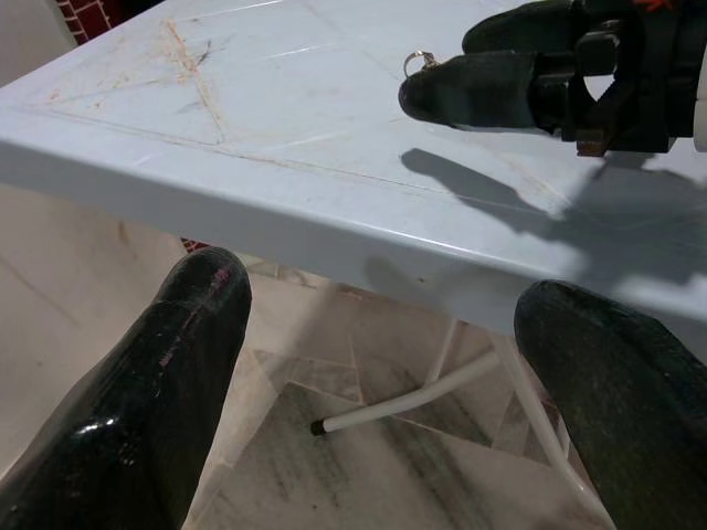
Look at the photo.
> Tell me the distance from the viewpoint to pixel (232, 328). Measure in millimetres. A rough figure will do. Tell me briefly.
The depth is 87 millimetres.
> Which of pixel (415, 133) and pixel (409, 209) is at the front, depth-wise? Tell me briefly.
Pixel (409, 209) is closer.
> Check which of pixel (442, 83) and pixel (461, 308) is farther from the camera. Tell me briefly.
pixel (461, 308)
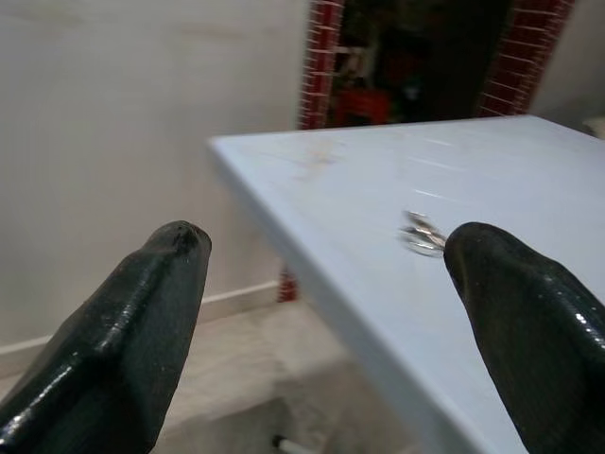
> Tell me the distance from the viewpoint to pixel (63, 334). Measure in millimetres. A rough figure will do. Tell me briefly.
The depth is 58 millimetres.
> Which of pixel (471, 430) and pixel (258, 109) is at the front, depth-wise? Tell me briefly.
Pixel (471, 430) is closer.
> Check which of pixel (318, 442) and pixel (317, 252) is farther from the camera. Tell me briefly.
pixel (318, 442)
